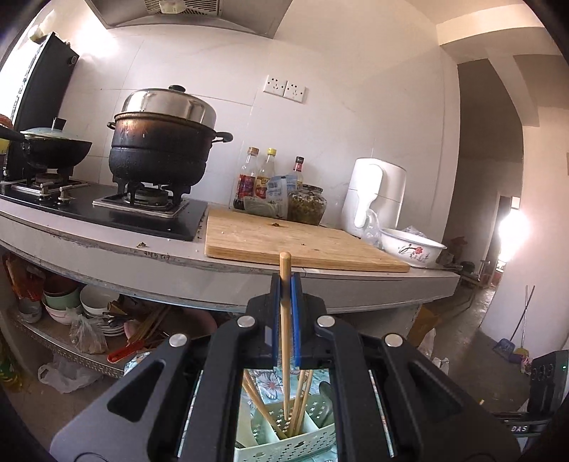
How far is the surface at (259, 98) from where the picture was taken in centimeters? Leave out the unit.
77.2
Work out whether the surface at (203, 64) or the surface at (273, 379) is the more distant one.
surface at (203, 64)
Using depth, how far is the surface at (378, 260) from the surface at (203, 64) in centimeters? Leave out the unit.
94.2
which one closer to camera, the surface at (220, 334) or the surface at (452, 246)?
surface at (220, 334)
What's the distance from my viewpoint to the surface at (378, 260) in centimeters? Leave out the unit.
44.0
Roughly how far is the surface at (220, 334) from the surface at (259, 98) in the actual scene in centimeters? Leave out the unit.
89.9
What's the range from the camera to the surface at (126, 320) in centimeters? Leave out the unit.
42.1
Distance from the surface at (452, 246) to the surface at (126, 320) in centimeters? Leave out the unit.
497.2
